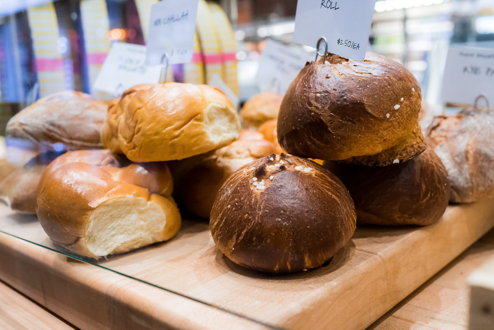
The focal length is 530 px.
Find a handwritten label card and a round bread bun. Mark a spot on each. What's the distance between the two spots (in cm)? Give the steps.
Handwritten label card: at (125, 69), depth ≈ 59.4 cm
Round bread bun: at (281, 215), depth ≈ 36.7 cm
Gap in the image plane ≈ 21.5 cm
Depth gap = 59.4 - 36.7 = 22.7 cm
Straight-line distance = √(gap in the image plane² + depth gap²) = √(21.5² + 22.7²) = 31.3 cm
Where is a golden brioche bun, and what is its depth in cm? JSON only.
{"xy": [353, 111], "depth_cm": 39.0}
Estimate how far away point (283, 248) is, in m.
0.365
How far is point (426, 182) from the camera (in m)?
0.452
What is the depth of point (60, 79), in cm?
49.8
